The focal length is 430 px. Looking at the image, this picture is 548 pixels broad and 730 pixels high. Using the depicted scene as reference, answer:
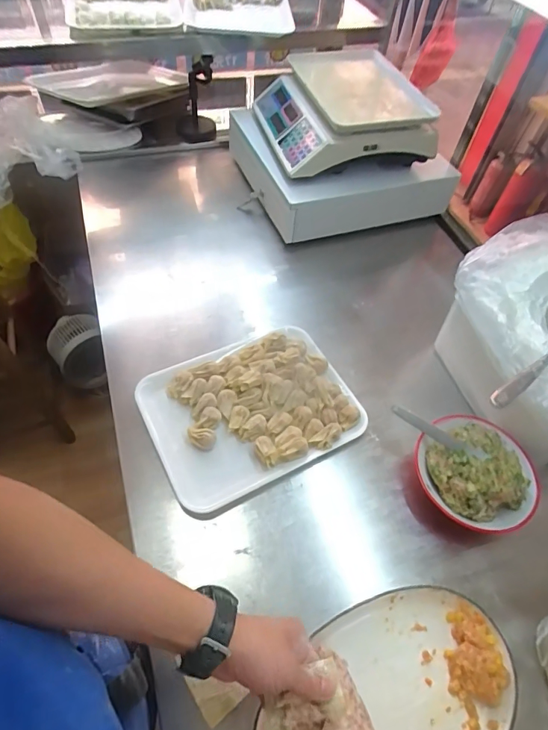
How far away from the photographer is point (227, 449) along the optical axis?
2.206ft

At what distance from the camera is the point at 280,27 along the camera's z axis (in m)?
1.197

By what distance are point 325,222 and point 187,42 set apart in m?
0.540

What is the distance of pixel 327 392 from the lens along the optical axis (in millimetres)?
695

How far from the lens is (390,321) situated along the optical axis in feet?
2.821

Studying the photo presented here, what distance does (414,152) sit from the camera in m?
0.913

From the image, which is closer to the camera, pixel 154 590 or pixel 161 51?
pixel 154 590

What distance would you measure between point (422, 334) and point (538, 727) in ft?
1.949

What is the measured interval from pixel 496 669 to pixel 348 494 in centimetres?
26.0

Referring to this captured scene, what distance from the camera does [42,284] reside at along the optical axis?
1356 mm

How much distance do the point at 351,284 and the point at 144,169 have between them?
67.0cm

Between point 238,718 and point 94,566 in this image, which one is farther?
point 238,718

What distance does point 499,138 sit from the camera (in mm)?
2078

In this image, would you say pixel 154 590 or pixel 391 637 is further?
pixel 391 637

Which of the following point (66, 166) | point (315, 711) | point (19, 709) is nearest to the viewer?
point (19, 709)

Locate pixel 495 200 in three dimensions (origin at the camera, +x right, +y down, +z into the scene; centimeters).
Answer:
(112.1, -83.4, 220.3)

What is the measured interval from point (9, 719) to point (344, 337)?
2.344ft

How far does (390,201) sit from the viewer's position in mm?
949

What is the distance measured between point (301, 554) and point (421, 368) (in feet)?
1.399

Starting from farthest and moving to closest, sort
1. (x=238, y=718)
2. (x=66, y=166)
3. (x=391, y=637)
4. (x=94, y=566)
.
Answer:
(x=66, y=166), (x=391, y=637), (x=238, y=718), (x=94, y=566)

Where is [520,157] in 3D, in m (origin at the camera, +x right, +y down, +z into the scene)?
(1.156, -0.977, 2.044)

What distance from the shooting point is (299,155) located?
35.71 inches

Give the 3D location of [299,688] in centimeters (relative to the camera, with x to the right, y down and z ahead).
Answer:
(2.3, 28.9, 38.9)
